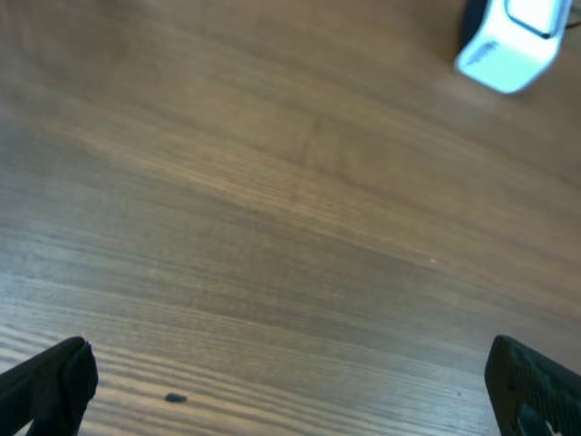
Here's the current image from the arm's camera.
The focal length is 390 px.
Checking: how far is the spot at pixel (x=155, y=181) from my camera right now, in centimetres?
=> Around 28.3 cm
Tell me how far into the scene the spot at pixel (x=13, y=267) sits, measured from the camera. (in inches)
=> Around 9.3 in
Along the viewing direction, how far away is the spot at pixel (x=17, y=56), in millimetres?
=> Around 278 mm
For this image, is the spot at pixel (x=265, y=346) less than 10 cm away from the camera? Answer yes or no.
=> No
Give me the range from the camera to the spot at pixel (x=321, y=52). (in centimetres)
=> Around 37.8 cm
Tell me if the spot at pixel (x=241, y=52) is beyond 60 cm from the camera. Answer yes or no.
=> No
